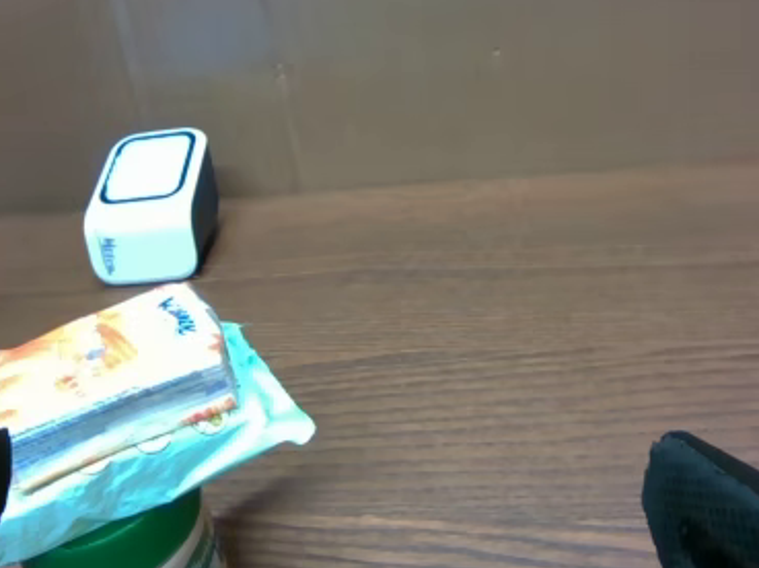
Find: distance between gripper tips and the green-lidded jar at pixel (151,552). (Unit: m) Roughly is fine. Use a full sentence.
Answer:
The straight-line distance between the gripper tips and the green-lidded jar at pixel (151,552) is 0.16 m.
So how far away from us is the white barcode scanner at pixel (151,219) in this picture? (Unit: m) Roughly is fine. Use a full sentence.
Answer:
The camera depth at the white barcode scanner at pixel (151,219) is 0.51 m.
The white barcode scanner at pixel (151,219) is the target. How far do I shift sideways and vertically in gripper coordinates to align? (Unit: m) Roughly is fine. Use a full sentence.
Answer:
The sideways and vertical offset from the gripper's axis to the white barcode scanner at pixel (151,219) is 0.14 m to the left and 0.14 m down.
